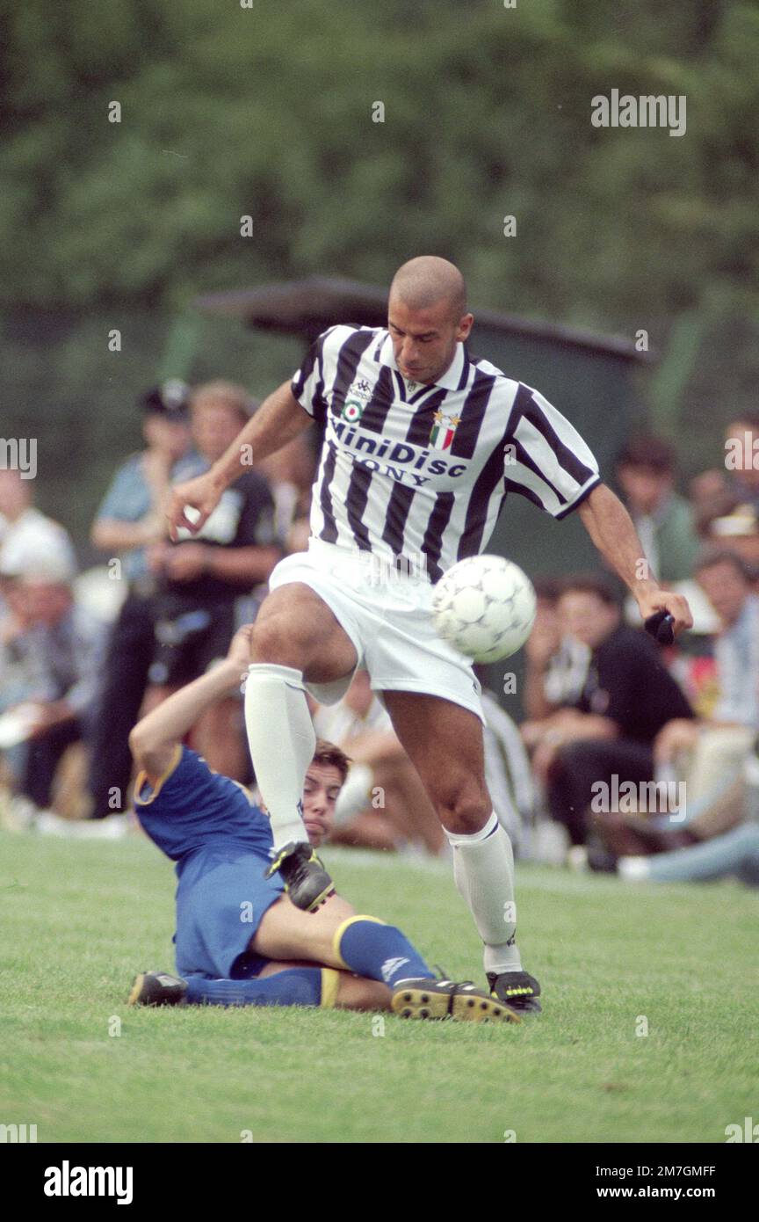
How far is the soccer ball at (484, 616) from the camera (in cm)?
540.2
